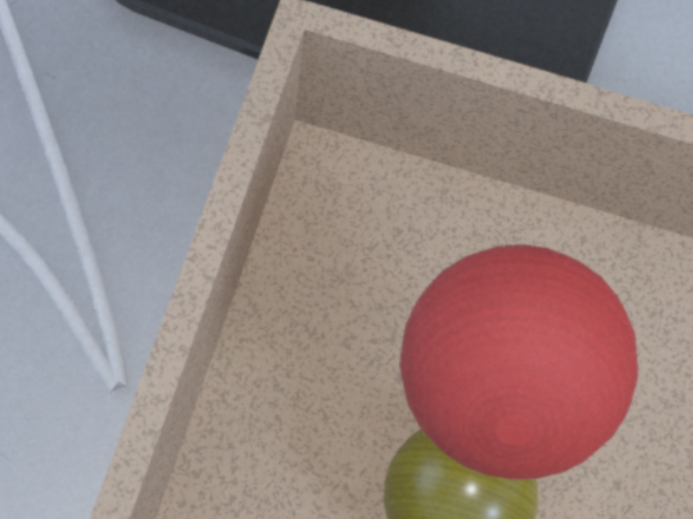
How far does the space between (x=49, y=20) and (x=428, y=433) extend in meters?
0.270

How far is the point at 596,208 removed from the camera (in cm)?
60.1

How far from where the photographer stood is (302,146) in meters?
0.603

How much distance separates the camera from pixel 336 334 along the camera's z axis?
57.1 cm

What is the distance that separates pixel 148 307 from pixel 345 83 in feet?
0.392

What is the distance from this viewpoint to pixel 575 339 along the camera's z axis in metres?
0.444

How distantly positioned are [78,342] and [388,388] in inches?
4.89

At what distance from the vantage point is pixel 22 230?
0.581 metres

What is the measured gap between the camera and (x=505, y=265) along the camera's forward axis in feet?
1.505

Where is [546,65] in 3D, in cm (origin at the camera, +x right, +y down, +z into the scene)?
(8.7, -8.4, 62.0)

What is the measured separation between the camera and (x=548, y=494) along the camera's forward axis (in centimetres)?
55.2

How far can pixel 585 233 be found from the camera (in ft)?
1.961

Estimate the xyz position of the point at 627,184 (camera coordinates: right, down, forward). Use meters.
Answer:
(0.114, -0.030, 0.576)

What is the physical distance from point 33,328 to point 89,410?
4.1 cm

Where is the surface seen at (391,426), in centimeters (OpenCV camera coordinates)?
(1.8, 6.6, 55.8)

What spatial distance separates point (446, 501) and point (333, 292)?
0.118 meters

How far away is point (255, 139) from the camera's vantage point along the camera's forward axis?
521mm

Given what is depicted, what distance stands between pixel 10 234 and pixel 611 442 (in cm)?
25.4
